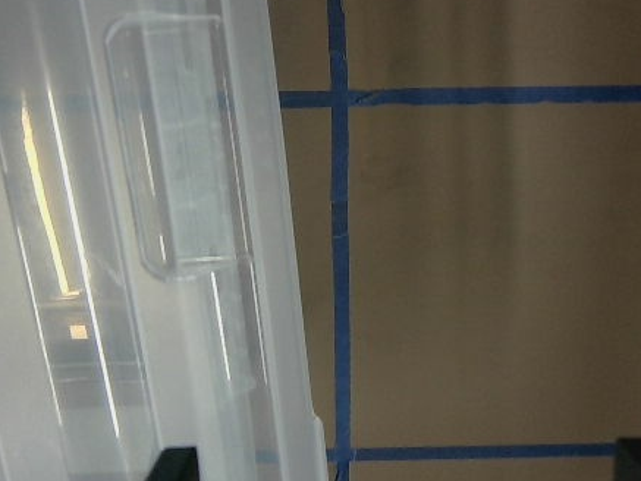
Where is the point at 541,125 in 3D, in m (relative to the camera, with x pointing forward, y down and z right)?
(0.399, -0.069, 0.132)

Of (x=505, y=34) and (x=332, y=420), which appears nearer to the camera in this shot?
(x=505, y=34)

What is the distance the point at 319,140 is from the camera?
15.97 inches

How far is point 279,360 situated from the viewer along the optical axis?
0.870ft

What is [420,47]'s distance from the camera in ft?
1.27

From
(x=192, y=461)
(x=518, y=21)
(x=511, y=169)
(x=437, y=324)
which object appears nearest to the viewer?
(x=192, y=461)

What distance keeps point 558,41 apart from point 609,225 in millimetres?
118

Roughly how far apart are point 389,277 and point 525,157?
0.11 meters

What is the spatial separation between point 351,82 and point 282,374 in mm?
195

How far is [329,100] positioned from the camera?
398 mm

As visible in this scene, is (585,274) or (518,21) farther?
(585,274)

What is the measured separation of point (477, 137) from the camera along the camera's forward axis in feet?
1.32

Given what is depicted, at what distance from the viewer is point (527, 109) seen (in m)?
0.40

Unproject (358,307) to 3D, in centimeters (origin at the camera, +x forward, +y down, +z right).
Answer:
(43.7, 4.3, 2.4)

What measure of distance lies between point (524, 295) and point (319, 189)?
14.8 centimetres

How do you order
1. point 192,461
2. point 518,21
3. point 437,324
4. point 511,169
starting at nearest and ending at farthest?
point 192,461
point 518,21
point 511,169
point 437,324

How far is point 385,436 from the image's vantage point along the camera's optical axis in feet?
1.52

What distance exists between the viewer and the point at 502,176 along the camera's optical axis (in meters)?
0.41

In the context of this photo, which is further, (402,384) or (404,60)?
(402,384)

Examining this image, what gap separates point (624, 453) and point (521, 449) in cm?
34.9

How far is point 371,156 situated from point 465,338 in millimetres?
135

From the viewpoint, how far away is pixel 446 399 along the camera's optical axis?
45.5cm

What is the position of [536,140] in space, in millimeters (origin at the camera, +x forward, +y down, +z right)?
(402, -60, 129)
